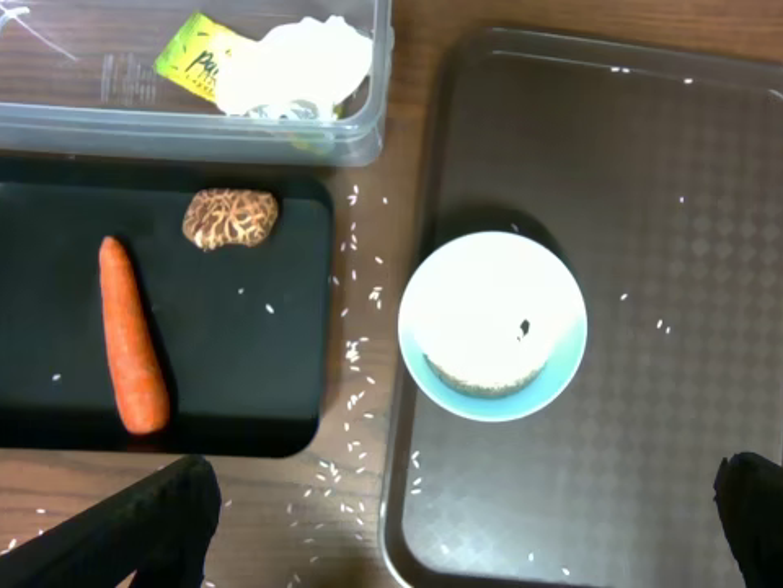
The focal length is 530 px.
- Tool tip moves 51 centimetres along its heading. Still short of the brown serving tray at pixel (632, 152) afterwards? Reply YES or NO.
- NO
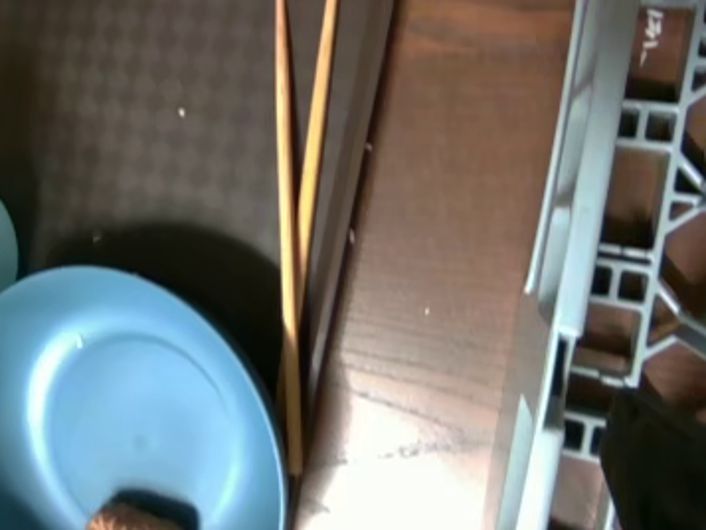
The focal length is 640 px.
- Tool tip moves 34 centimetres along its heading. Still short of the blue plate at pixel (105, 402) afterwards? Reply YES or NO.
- NO
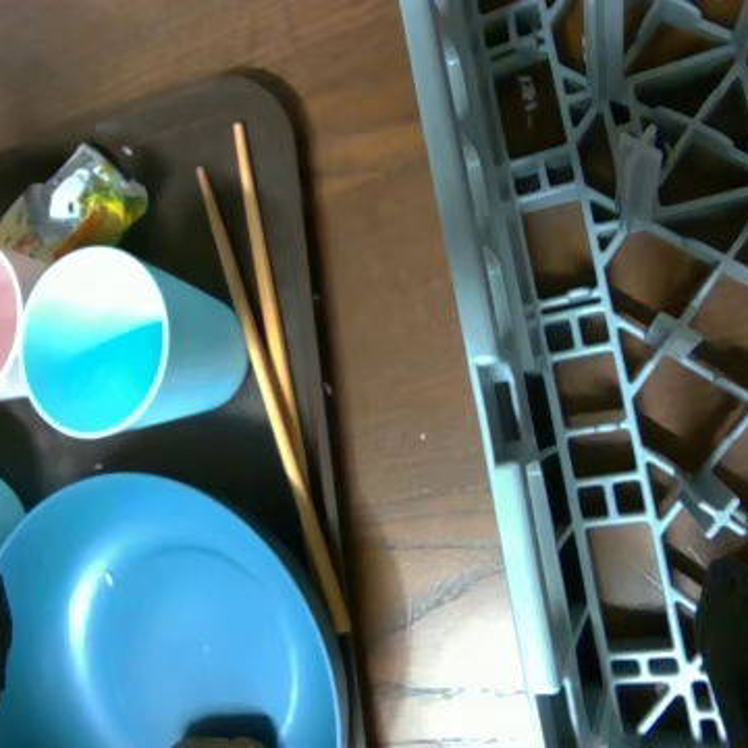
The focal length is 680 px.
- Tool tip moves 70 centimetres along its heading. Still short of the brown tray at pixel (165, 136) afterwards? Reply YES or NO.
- NO
